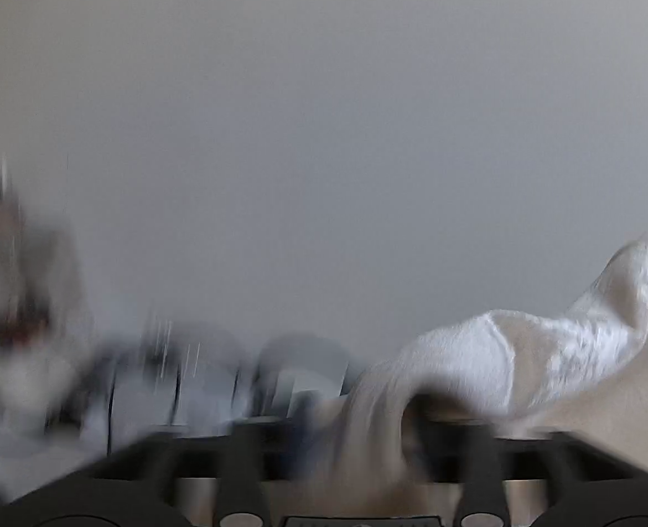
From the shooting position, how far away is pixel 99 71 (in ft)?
1.298

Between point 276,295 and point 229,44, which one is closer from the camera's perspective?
point 229,44

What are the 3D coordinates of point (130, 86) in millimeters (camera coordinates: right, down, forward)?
(-216, -201, 401)

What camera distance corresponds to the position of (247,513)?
0.060 metres

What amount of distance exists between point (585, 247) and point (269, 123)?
362mm

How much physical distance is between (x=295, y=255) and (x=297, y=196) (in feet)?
0.216

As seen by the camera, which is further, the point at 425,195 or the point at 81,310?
the point at 81,310

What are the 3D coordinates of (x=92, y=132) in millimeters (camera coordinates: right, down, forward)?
(-275, -162, 426)

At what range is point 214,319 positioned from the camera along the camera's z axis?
0.505m

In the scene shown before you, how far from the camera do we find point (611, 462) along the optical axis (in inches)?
2.59

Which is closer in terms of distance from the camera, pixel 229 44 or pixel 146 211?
pixel 229 44

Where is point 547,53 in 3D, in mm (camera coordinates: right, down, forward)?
(216, -218, 338)

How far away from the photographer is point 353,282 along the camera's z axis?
0.456 m

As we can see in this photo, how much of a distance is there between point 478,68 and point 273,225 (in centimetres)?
26.7

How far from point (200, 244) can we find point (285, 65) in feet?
0.719

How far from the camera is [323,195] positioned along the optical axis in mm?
428

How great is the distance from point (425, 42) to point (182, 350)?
46.6 cm

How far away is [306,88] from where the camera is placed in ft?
1.276

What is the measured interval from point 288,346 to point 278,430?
16.27 inches

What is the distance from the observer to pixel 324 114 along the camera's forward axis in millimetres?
396

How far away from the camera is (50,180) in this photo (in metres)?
0.456
